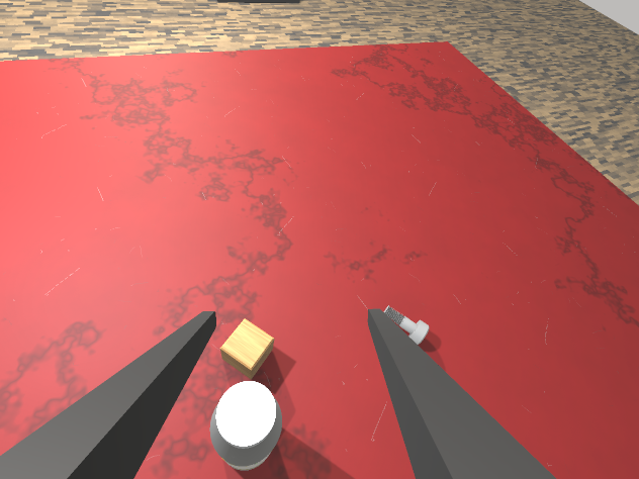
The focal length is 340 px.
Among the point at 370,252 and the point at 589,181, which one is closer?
the point at 370,252

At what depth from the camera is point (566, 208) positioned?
0.518 metres

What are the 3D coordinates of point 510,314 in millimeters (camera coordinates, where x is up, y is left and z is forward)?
(-86, -219, 389)

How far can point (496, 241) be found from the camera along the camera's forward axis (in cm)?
45.3

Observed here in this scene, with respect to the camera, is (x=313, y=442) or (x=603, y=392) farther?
(x=603, y=392)

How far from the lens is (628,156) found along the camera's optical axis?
1.929 metres

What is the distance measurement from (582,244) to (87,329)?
1.997ft

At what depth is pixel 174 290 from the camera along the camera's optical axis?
1.113 ft

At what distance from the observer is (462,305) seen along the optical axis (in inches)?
15.17

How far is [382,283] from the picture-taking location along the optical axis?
0.385 m

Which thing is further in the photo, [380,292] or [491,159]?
[491,159]

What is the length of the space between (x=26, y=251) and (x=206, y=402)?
236 mm

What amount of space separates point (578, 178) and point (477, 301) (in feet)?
1.169

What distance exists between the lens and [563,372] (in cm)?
35.8

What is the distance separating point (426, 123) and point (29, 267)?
577mm

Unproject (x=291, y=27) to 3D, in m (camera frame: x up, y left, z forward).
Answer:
(1.332, 0.174, 2.143)

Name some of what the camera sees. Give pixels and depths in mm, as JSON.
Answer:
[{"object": "bolt", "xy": [408, 325], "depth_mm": 341}, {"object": "bottle", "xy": [246, 425], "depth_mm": 170}, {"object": "cube", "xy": [247, 348], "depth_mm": 287}]

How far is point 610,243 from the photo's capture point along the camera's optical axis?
0.489 m
